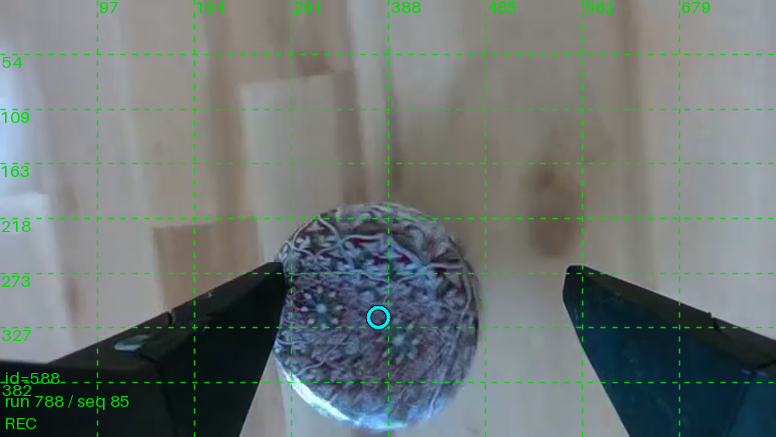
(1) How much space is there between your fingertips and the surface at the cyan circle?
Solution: approx. 1.7 cm
